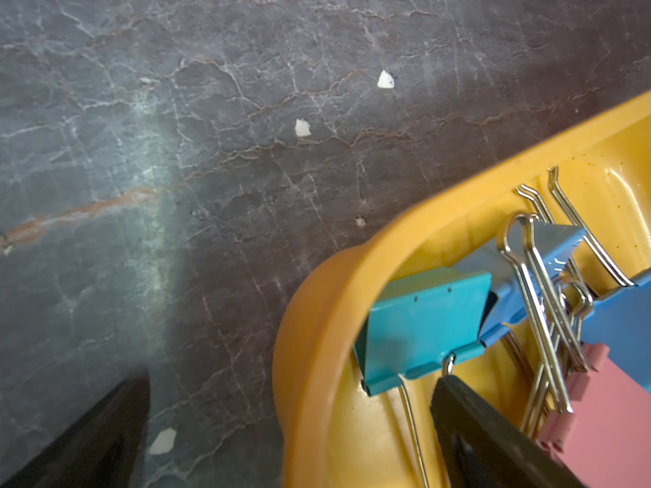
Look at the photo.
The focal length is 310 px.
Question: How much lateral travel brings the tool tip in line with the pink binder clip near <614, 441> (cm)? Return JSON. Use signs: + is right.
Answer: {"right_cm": 11.5}

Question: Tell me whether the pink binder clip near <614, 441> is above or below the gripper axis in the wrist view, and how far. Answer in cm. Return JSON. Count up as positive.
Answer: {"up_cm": -2.6}

